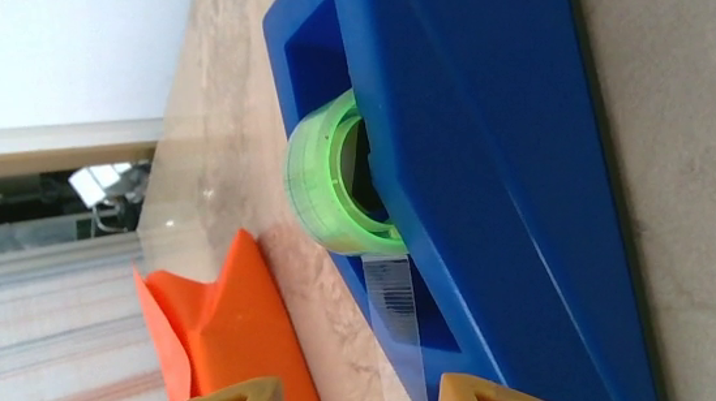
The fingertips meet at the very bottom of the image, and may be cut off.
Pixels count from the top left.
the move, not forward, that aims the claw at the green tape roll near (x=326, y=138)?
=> Jog 0.8 cm left and 3.7 cm up.
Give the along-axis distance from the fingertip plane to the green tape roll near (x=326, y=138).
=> Roughly 3.8 cm ahead of the tips.
